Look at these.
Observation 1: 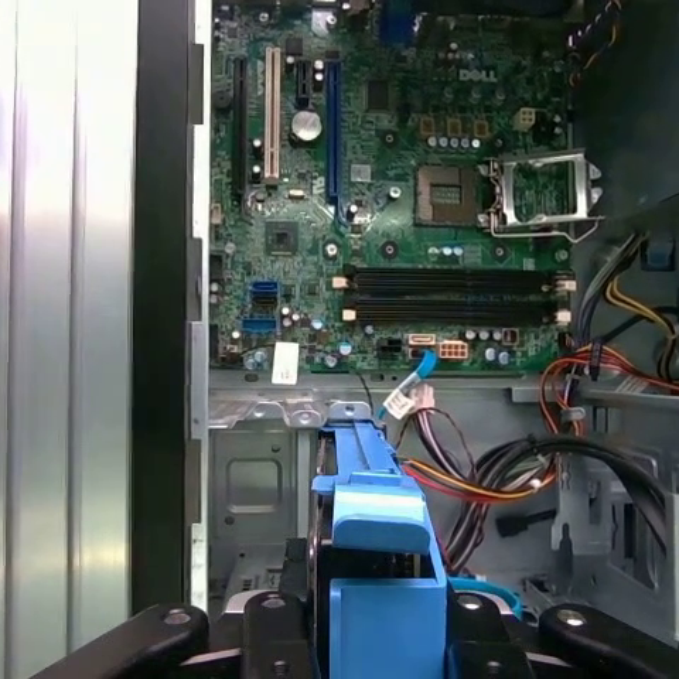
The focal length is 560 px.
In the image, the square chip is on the right.
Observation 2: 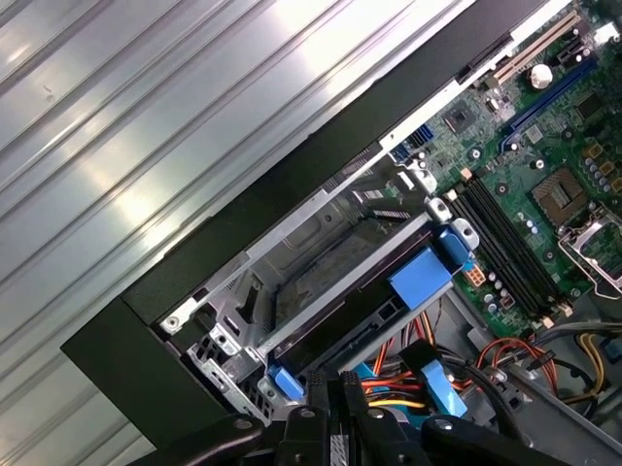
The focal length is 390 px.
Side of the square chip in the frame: right.
